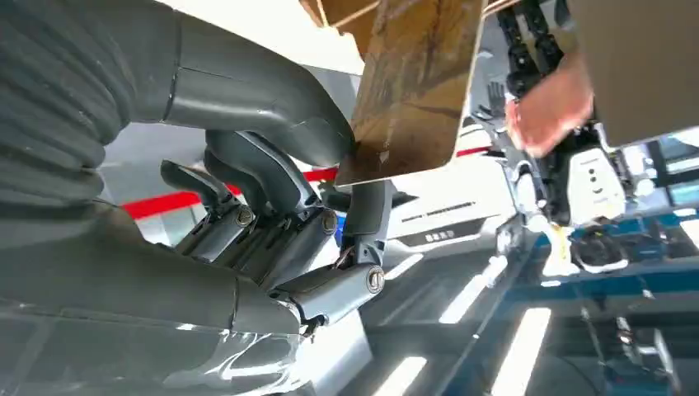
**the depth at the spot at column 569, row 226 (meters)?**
About 1.868 meters

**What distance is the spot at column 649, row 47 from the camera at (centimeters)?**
About 23.7 centimeters

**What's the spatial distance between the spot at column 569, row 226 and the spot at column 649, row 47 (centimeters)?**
About 190.8 centimeters

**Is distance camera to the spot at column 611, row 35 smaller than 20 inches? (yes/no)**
Yes

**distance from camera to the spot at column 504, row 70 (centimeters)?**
About 360.6 centimeters

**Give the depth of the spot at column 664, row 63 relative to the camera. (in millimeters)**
About 230 millimeters

